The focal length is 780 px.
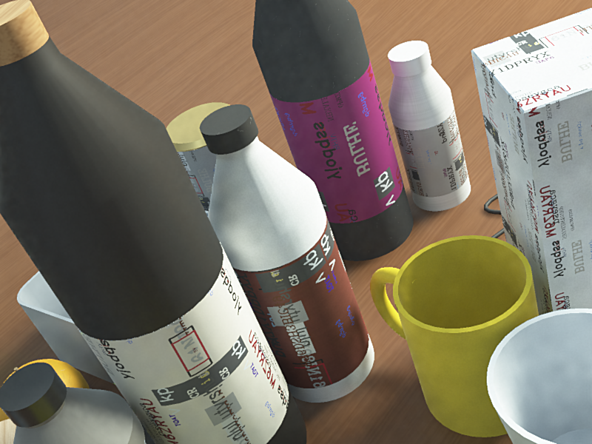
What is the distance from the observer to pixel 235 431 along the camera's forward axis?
17.25 inches

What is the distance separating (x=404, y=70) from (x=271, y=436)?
28.1cm

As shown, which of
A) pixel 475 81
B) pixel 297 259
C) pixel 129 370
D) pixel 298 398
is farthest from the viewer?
pixel 475 81

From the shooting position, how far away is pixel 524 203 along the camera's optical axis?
0.43 m

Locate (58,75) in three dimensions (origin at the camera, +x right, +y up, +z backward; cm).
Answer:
(-10.3, 6.3, -33.6)

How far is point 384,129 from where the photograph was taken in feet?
1.88

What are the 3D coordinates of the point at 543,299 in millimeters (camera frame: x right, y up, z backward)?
(147, -46, -462)

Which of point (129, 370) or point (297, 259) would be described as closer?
point (129, 370)

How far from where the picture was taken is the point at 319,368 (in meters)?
0.50

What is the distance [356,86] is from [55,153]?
25.5 centimetres

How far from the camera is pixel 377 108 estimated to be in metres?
0.56

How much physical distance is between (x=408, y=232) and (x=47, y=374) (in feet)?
1.08

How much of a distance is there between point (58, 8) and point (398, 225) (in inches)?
40.46

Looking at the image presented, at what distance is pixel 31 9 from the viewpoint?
328 mm

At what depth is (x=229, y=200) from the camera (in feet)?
1.43

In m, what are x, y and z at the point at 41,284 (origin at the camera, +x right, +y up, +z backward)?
(-0.204, -0.050, -0.622)

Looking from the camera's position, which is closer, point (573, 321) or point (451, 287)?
point (573, 321)

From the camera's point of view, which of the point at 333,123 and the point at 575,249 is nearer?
the point at 575,249

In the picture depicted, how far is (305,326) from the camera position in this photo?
0.48 meters

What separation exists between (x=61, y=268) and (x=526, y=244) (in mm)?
264

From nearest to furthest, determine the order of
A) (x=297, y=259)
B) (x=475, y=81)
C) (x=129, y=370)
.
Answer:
(x=129, y=370) < (x=297, y=259) < (x=475, y=81)

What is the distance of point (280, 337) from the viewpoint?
19.07 inches

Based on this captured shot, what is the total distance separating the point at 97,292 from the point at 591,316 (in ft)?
0.82
